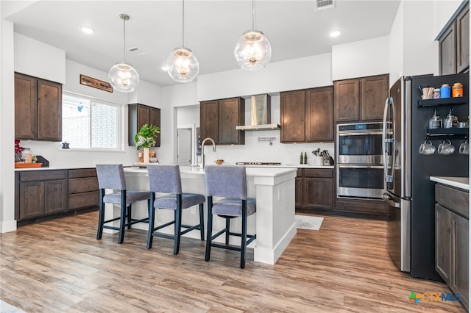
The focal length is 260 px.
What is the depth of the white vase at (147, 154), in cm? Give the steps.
Opposite edges: (146, 147), (146, 163)
Real size ~ 28.8 cm
Size in the image = 163 - 147 = 16 px
Depth = focal length * real size / size in the image = 260 * 28.8 / 16 = 468.0 cm
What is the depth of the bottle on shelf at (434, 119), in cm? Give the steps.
Opposite edges: (435, 108), (435, 129)
Real size ~ 16.8 cm
Size in the image = 129 - 108 = 21 px
Depth = focal length * real size / size in the image = 260 * 16.8 / 21 = 208.0 cm
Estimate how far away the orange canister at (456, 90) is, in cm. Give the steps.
Opposite edges: (457, 82), (457, 97)
Real size ~ 12.1 cm
Size in the image = 97 - 82 = 15 px
Depth = focal length * real size / size in the image = 260 * 12.1 / 15 = 209.7 cm
